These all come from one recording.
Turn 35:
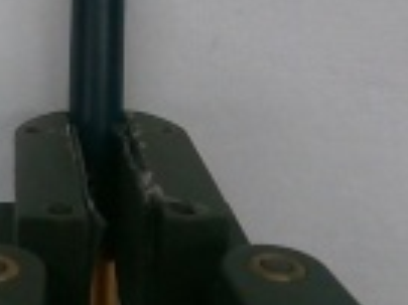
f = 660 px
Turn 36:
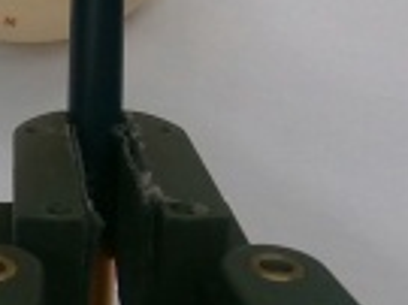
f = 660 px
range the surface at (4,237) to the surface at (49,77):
13 cm.
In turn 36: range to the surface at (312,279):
8 cm.
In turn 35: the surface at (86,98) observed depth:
9 cm.
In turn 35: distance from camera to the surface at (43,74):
10 cm.
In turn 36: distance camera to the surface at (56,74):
20 cm.
